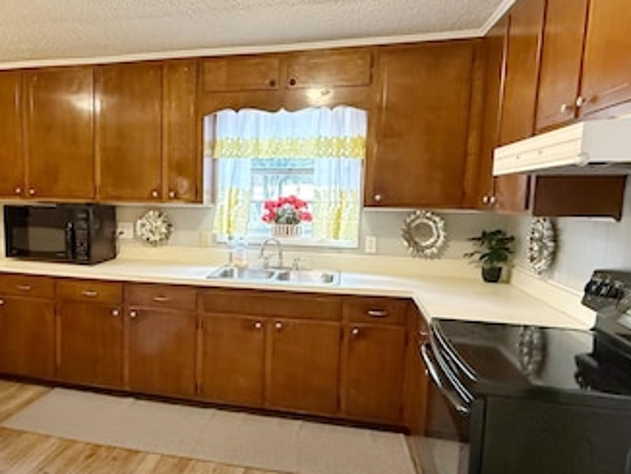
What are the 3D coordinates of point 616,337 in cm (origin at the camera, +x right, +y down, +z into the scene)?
(93, 33, 191)

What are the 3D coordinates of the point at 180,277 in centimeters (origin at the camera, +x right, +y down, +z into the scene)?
(-85, 25, 311)

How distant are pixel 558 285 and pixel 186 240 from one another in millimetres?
2323

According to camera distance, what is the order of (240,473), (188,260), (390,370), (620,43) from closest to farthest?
(620,43) < (240,473) < (390,370) < (188,260)

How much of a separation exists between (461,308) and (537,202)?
59 cm

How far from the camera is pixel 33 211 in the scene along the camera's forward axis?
3.40 metres

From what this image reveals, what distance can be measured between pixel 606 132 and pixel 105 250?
309cm

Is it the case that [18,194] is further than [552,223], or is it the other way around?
[18,194]

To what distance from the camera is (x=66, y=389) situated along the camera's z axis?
3.29m

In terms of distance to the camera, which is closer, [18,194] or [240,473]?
[240,473]

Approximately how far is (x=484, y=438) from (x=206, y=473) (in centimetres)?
151

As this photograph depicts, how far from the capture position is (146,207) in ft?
12.3

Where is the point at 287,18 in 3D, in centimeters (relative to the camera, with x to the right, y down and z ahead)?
(-18, -115, 280)

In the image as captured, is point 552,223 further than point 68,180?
No

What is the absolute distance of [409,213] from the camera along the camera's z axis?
3603mm

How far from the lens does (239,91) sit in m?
3.31

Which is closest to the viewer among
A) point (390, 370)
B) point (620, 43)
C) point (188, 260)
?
point (620, 43)

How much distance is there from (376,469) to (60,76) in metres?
3.19

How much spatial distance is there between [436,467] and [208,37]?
254cm

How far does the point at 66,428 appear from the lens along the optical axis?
9.06 feet

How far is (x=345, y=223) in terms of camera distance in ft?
11.9

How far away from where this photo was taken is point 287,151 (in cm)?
359

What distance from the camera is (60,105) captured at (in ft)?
11.2
